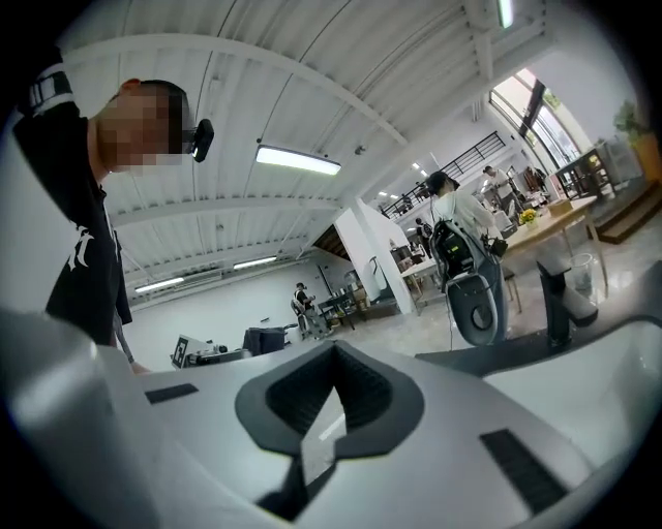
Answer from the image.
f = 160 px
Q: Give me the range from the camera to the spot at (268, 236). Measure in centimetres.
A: approx. 352.3 centimetres
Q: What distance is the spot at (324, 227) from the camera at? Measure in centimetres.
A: approx. 393.9 centimetres
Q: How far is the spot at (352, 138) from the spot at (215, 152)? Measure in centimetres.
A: approx. 179.6 centimetres
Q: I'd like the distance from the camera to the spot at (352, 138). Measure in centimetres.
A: approx. 191.3 centimetres
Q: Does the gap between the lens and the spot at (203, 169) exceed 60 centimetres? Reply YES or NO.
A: YES
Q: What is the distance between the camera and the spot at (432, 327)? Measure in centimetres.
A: approx. 186.9 centimetres
